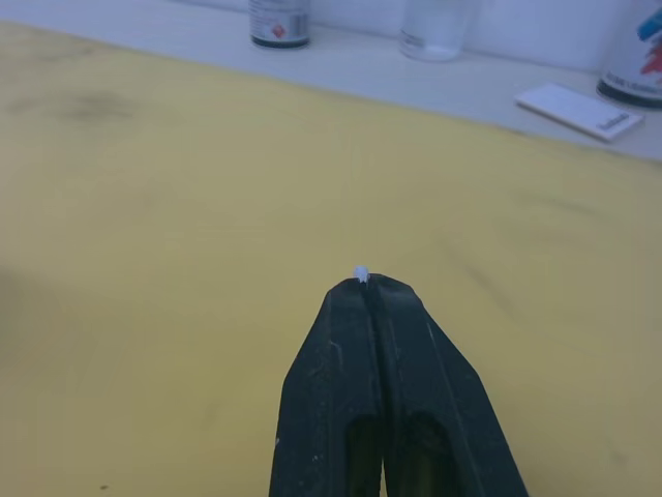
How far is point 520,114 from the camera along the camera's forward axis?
1.042ft

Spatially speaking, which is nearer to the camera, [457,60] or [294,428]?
[294,428]

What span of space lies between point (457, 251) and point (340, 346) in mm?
117

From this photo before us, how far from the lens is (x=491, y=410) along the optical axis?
0.061 metres

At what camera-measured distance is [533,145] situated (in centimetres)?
25.1

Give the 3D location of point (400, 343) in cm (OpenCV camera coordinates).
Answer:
(1.2, 1.7, 6.8)

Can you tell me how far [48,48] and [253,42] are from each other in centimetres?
18.0

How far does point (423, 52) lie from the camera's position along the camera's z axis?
0.396 m

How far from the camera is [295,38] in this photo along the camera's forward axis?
394 mm

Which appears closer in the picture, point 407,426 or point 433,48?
point 407,426

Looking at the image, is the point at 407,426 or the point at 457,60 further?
the point at 457,60

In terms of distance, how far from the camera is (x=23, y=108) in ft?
0.825

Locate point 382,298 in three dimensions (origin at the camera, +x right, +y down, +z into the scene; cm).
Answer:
(1.0, 1.1, 7.9)

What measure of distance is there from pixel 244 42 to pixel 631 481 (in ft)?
1.439

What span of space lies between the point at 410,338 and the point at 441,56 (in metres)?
0.393

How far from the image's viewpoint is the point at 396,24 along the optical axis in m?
0.440

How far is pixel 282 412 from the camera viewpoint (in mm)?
61
